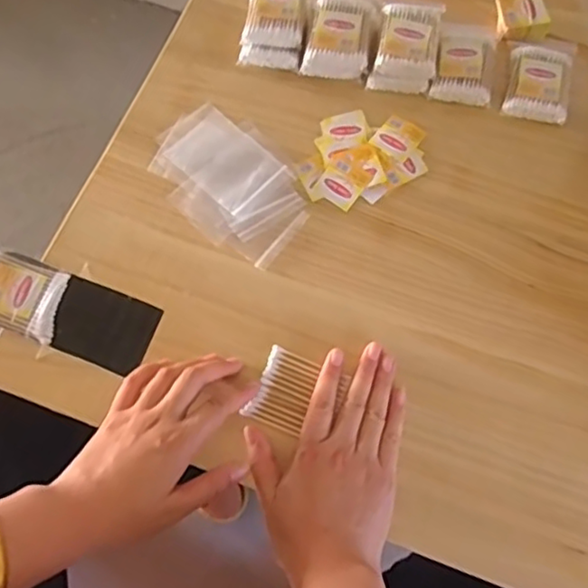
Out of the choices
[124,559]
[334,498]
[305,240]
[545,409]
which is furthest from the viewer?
[124,559]

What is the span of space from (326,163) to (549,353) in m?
0.255

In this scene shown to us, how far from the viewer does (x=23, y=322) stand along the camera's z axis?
20.94 inches

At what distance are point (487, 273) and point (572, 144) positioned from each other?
156 millimetres

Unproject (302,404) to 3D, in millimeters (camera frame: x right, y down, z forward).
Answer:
(7, 87, 503)

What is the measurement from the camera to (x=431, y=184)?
57.5 centimetres

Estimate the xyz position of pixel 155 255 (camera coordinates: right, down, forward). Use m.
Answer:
(-0.120, -0.034, 0.553)

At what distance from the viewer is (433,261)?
0.550 m

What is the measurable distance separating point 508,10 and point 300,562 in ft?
1.767

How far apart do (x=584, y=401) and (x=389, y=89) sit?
1.084 feet

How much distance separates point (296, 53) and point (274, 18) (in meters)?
0.038

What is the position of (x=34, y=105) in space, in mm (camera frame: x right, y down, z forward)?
(-485, -354, 1197)

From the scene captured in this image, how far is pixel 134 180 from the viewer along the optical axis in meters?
0.584

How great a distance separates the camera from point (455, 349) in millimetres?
526

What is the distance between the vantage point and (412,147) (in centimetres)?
58.8

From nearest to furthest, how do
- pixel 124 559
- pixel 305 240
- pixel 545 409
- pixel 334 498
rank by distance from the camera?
pixel 334 498 → pixel 545 409 → pixel 305 240 → pixel 124 559

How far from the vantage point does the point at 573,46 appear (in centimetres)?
61.9

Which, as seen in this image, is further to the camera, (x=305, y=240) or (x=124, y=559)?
(x=124, y=559)

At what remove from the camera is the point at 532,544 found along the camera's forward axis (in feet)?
1.573

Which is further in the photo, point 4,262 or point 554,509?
point 4,262

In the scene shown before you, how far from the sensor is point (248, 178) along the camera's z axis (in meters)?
0.575

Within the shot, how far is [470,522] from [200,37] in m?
0.512

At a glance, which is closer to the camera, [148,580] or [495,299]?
[495,299]
